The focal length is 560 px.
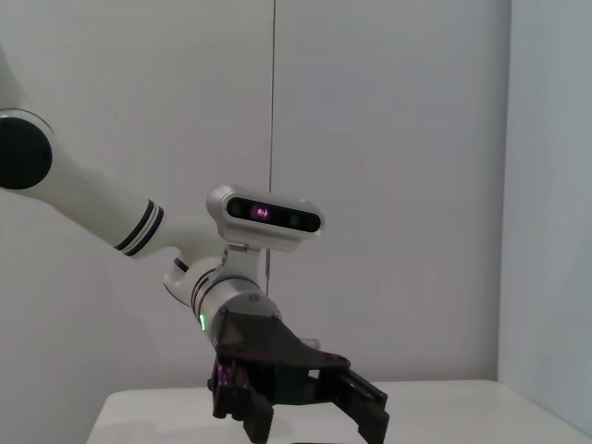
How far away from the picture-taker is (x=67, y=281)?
761mm

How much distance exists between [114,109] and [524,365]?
689mm

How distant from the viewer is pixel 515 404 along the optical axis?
811 mm

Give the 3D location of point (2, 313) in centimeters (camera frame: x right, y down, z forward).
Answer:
(-39.6, 11.8, 74.6)

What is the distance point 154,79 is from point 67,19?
0.423ft

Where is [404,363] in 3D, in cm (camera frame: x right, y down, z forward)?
(15.9, 21.7, 87.4)

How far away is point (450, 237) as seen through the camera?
0.875 metres

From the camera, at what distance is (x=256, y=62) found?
2.591 feet

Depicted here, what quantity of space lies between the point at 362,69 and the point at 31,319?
0.575 m

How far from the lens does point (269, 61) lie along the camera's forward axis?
31.23 inches

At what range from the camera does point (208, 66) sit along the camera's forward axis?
2.549 ft

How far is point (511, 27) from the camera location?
869 mm

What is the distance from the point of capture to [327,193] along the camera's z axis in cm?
82.8

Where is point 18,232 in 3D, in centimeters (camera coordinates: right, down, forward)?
(-37.2, 1.2, 74.3)

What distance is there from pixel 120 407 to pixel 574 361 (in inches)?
23.31

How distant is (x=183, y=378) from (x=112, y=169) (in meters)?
0.310

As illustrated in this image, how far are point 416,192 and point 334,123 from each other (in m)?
0.166

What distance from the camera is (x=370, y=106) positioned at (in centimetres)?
83.0
